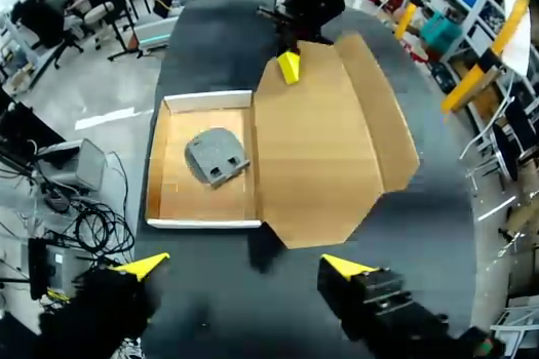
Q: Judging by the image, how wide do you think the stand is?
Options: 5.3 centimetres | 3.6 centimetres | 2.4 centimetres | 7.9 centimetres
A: 7.9 centimetres
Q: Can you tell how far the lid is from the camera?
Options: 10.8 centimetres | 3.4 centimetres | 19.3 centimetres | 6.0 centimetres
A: 19.3 centimetres
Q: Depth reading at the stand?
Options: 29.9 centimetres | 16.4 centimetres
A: 29.9 centimetres
